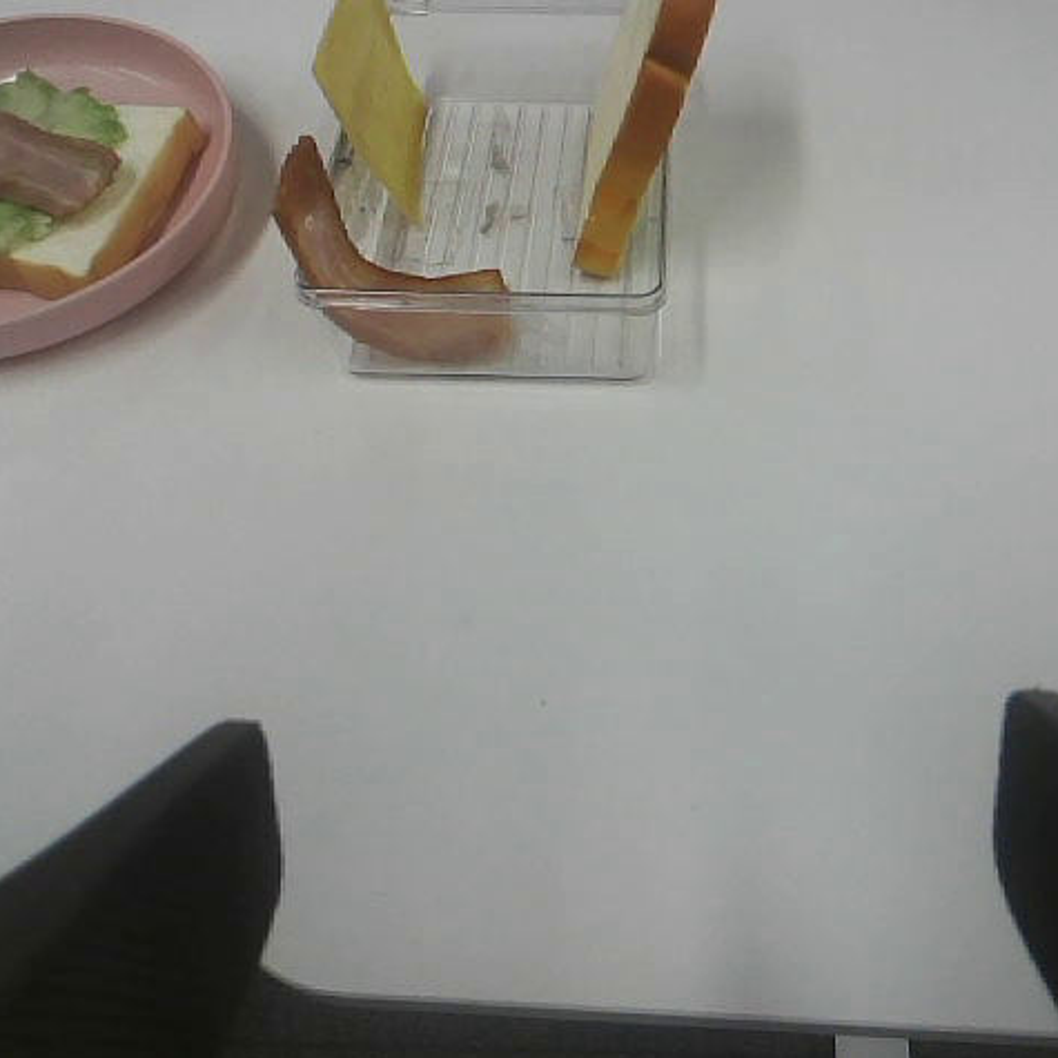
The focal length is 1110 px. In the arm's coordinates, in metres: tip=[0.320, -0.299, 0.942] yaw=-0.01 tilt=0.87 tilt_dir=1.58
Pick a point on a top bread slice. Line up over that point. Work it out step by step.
Top bread slice: at (660, 38)
Where the gripper would land: (613, 984)
Offset right in the picture ≈ 0.015 m
Offset up in the picture ≈ 0.283 m
Picture right, in the arm's axes = (cos(yaw), sin(yaw)) = (cos(-0.01), sin(-0.01)) = (1.000, -0.010)
Picture up, in the arm's axes = (-sin(yaw), cos(yaw)) = (0.010, 1.000)
Move = offset right · picture right + offset up · picture up = 0.015 · (1.000, -0.010) + 0.283 · (0.010, 1.000) = (0.018, 0.283) m
New position = tip + move = (0.320, -0.299) + (0.018, 0.283) = (0.338, -0.016) m
Distance to move = √(0.018² + 0.283²) = 0.284 m
Lined up before the move (within 0.02 m)? 0.284 ≥ 0.02, so no
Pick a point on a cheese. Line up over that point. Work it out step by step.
Cheese: at (359, 67)
Where the gripper would land: (613, 984)
Offset right in the picture ≈ -0.102 m
Offset up in the picture ≈ 0.339 m
Picture right, in the arm's axes = (cos(yaw), sin(yaw)) = (cos(-0.01), sin(-0.01)) = (1.000, -0.010)
Picture up, in the arm's axes = (-sin(yaw), cos(yaw)) = (0.010, 1.000)
Move = offset right · picture right + offset up · picture up = -0.102 · (1.000, -0.010) + 0.339 · (0.010, 1.000) = (-0.099, 0.340) m
New position = tip + move = (0.320, -0.299) + (-0.099, 0.340) = (0.221, 0.041) m
Distance to move = √((-0.099)² + 0.340²) = 0.354 m
Lined up before the move (within 0.02 m)? 0.354 ≥ 0.02, so no
